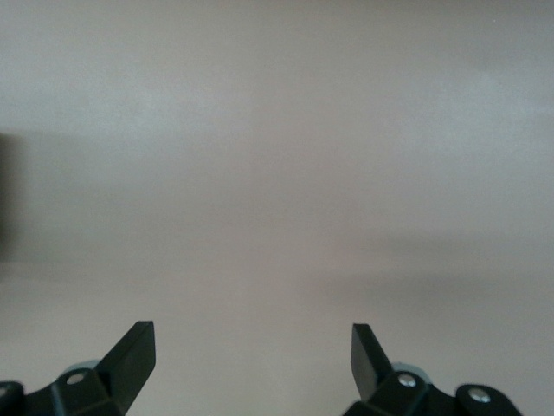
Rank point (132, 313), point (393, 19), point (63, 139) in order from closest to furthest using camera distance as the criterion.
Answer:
point (393, 19) → point (63, 139) → point (132, 313)

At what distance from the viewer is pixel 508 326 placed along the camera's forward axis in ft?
1.891

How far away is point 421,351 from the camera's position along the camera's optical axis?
0.585 meters

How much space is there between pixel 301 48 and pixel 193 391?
61.3 centimetres

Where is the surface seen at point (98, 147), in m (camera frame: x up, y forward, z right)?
(0.099, 0.536, -0.292)

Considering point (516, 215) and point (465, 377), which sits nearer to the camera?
point (516, 215)

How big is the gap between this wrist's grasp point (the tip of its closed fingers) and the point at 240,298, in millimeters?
424

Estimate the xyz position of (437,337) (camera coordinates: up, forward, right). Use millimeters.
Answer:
(-224, 581, 277)

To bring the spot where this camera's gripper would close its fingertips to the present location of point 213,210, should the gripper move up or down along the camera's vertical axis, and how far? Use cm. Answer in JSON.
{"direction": "up", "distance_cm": 5.8}

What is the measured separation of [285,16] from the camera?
0.503 meters

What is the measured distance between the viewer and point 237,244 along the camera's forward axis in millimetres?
559

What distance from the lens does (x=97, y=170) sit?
21.33 inches

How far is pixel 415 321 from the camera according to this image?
57.7 centimetres

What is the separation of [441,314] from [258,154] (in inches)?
16.28

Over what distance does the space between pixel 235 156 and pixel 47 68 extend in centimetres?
32.3

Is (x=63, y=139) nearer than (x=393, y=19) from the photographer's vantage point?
No

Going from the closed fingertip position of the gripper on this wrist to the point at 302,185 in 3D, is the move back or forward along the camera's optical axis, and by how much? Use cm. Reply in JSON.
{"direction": "forward", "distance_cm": 37.9}

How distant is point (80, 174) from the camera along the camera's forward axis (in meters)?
0.543

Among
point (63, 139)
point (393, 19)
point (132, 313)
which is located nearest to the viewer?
point (393, 19)

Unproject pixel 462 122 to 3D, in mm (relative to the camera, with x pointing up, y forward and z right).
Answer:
(137, 525, 290)

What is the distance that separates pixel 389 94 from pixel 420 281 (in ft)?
1.024

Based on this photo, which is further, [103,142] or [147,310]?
[147,310]

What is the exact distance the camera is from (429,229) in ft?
1.810

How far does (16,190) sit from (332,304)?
1.841 feet

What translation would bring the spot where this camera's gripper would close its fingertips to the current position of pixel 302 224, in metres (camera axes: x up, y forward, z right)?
(0.034, 0.389, 0.049)

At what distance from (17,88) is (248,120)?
36.8 cm

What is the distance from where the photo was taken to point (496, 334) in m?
0.579
